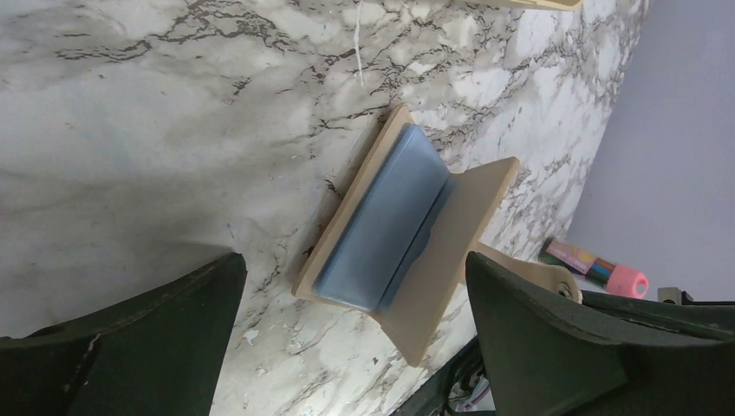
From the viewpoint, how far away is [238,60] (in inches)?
4.82

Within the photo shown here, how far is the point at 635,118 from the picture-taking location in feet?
1.894

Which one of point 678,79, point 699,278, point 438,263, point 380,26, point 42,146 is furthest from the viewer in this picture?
point 699,278

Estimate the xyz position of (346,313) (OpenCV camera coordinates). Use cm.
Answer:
(-1.5, 6.1, 22.6)

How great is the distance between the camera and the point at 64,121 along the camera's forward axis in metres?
0.095

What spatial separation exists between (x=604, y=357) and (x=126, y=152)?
0.126m

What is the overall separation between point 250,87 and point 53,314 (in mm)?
92

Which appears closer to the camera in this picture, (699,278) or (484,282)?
(484,282)

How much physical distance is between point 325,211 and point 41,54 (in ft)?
0.376

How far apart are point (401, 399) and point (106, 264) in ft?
1.002

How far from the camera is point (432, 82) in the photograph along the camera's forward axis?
0.675 ft

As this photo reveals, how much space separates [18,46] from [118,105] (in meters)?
0.022

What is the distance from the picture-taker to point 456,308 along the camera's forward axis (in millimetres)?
371

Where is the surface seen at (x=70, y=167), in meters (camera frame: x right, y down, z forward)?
(-0.081, -0.012, 0.100)

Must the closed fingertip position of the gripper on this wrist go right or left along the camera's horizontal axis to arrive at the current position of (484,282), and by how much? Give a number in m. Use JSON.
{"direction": "right", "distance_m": 0.045}

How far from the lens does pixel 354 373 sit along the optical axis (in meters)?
0.262

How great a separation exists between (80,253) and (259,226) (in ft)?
0.198

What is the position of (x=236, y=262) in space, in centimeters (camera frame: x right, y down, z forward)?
(-5.0, 1.8, 13.9)

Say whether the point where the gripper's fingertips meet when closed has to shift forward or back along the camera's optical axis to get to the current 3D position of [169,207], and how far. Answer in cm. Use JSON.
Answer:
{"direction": "back", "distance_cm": 2.6}

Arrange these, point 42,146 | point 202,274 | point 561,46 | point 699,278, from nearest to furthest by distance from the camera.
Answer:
1. point 42,146
2. point 202,274
3. point 561,46
4. point 699,278

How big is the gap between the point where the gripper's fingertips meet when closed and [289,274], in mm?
43

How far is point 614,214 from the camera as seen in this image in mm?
628

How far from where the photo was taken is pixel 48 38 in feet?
0.288

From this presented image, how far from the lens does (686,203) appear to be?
0.562 meters

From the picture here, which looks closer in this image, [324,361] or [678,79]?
[324,361]

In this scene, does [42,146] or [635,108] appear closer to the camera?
[42,146]

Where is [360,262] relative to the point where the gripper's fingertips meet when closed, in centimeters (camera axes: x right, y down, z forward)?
(0.2, 0.7, 4.7)
